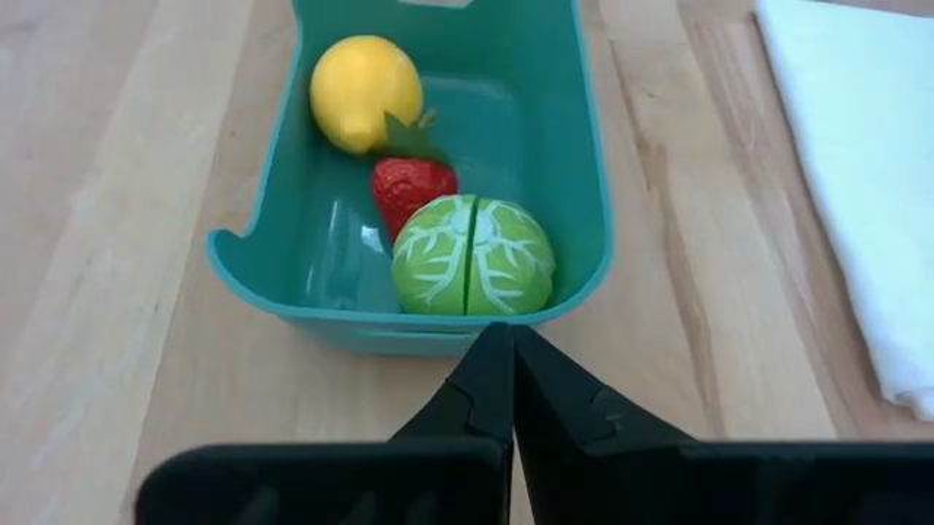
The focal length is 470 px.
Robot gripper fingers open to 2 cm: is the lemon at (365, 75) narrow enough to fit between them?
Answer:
no
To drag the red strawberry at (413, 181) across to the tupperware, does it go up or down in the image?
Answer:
up
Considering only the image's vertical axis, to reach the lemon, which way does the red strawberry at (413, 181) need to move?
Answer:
up
